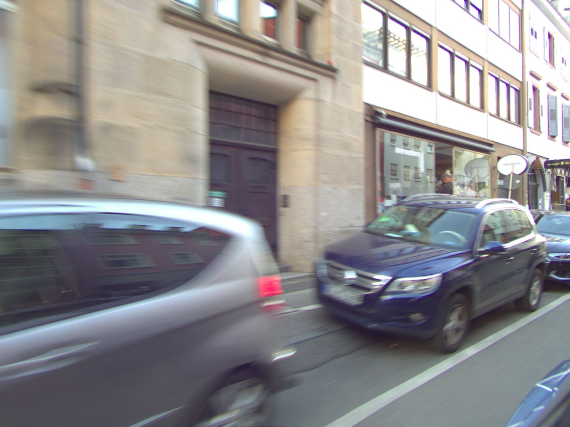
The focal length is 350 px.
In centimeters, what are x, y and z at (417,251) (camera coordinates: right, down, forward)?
(151, 41, 414)

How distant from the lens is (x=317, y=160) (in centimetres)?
727

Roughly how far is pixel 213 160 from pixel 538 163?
15.9 m

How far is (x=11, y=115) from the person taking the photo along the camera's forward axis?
15.3 feet

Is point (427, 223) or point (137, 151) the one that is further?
point (427, 223)

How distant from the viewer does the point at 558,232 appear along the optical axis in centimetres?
784

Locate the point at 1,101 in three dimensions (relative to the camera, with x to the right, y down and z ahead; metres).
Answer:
(-3.86, -1.48, 4.59)

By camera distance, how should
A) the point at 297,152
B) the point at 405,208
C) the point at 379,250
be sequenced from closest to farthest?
the point at 379,250, the point at 405,208, the point at 297,152

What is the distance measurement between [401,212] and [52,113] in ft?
16.1

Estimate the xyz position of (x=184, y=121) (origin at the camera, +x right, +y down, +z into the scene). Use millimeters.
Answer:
(-1548, -1355, 5330)

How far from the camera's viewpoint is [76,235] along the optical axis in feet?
5.26

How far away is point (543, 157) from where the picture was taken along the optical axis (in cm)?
1803

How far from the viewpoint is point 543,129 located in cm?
1787

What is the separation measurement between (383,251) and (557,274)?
191 inches

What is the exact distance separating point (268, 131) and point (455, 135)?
24.2ft

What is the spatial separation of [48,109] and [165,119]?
4.90 ft

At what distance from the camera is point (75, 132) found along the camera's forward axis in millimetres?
4353

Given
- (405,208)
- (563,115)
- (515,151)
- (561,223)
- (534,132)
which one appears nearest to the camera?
(405,208)

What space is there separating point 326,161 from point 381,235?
116 inches

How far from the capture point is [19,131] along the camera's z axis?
450 cm

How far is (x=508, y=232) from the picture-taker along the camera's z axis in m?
4.97

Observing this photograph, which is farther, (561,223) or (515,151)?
(515,151)

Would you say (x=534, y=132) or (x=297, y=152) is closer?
(x=297, y=152)
